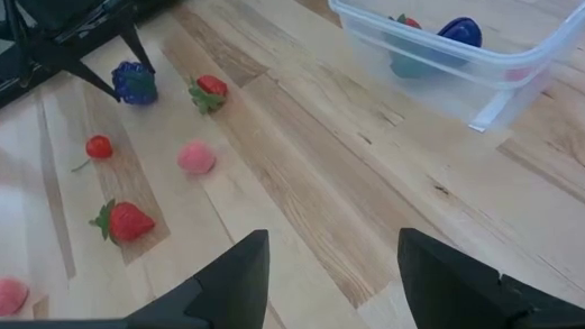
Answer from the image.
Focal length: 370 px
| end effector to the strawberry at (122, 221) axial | 0.178 metres |
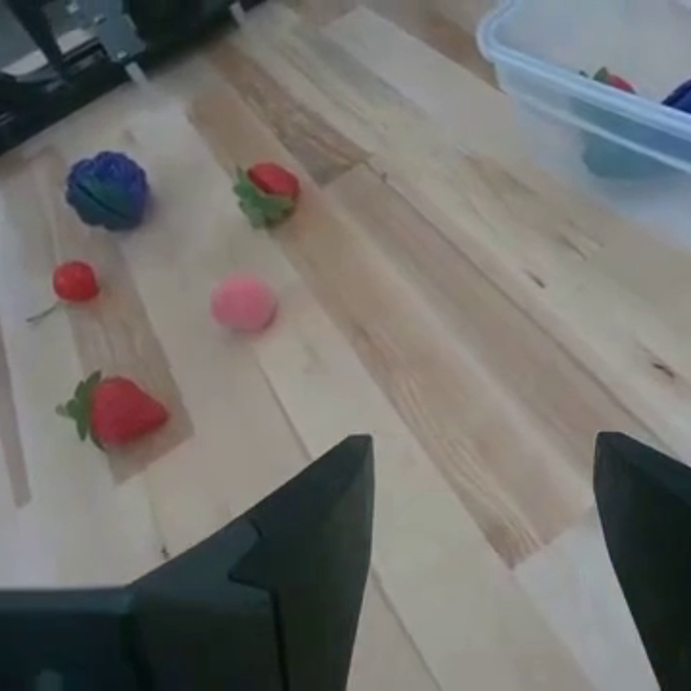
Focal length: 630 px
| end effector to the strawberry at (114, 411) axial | 0.178 metres |
